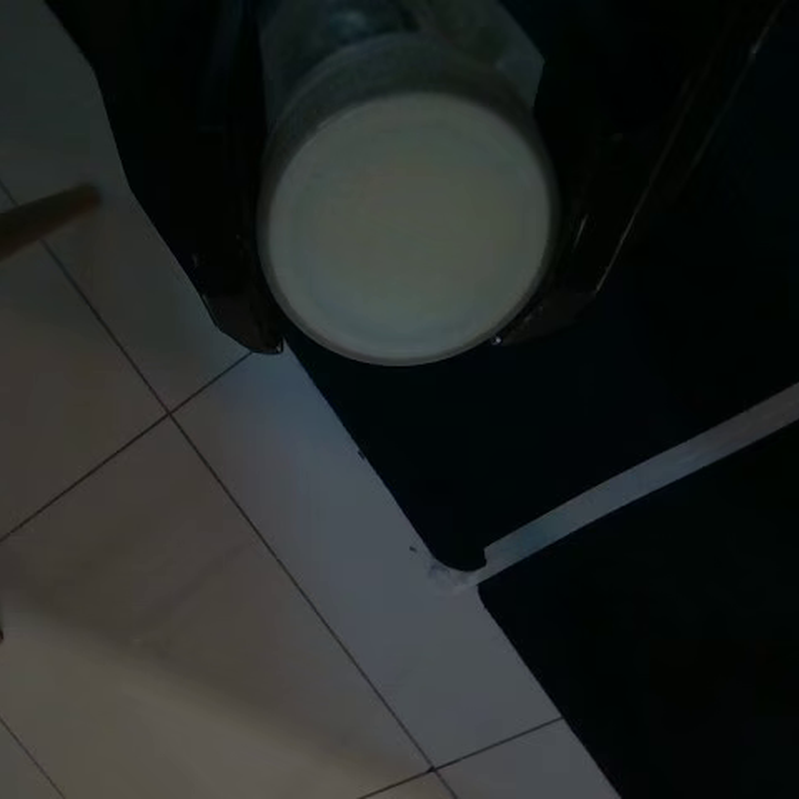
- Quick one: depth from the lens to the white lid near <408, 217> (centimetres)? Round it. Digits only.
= 7
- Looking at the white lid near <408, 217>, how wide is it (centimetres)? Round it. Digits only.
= 3
